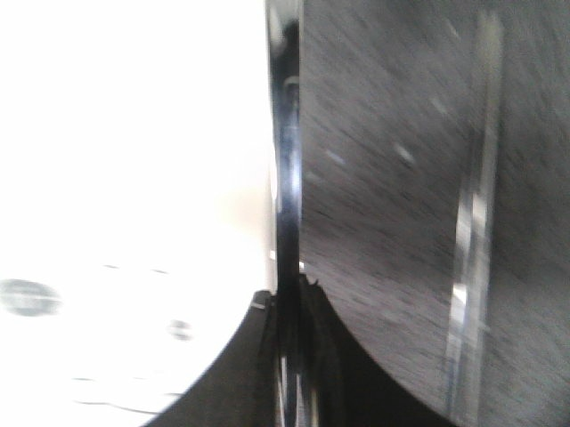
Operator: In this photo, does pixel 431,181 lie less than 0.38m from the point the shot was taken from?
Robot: yes
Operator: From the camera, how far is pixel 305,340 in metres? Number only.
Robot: 0.090
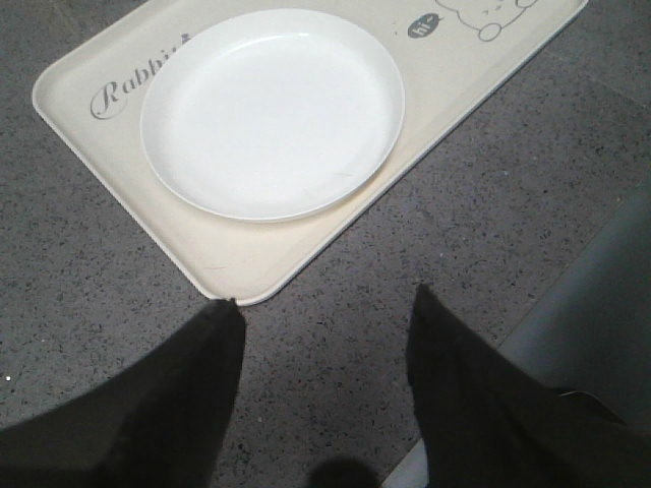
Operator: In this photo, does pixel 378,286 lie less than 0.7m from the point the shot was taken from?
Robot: yes
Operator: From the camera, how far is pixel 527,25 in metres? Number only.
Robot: 0.387
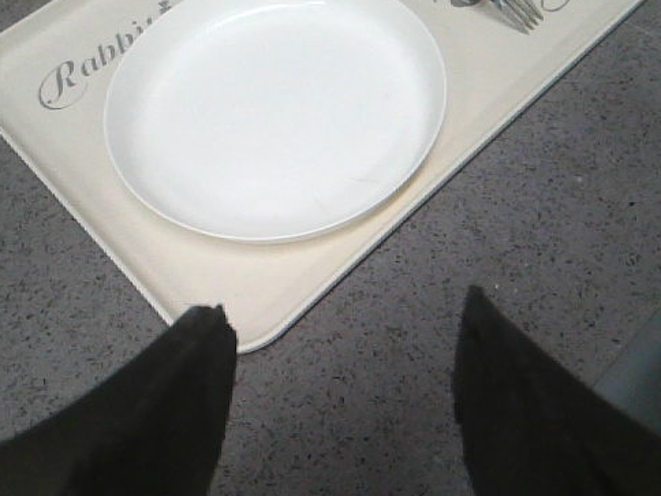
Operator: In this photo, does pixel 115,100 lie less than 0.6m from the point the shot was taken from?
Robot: yes
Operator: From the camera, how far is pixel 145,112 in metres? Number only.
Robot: 0.375
